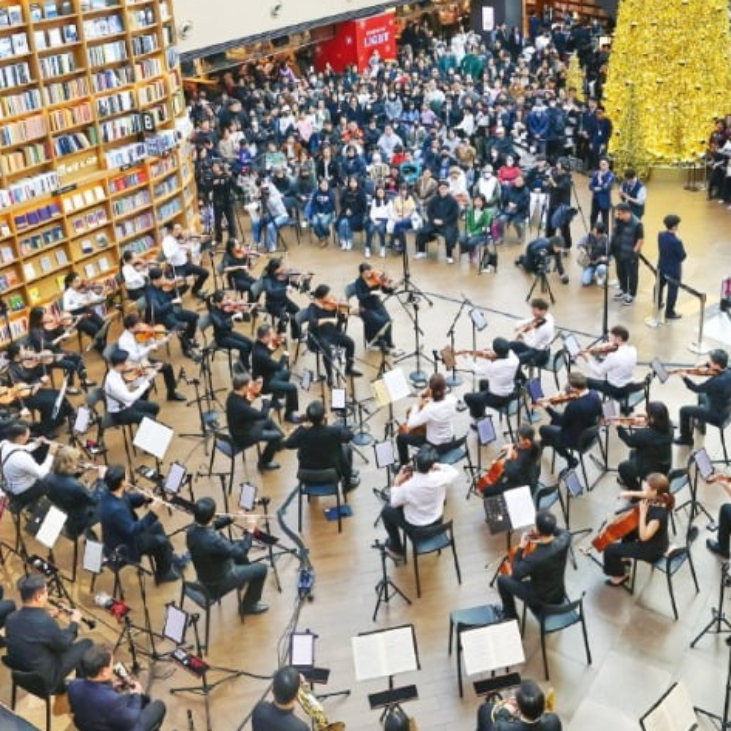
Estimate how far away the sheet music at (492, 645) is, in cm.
561.7
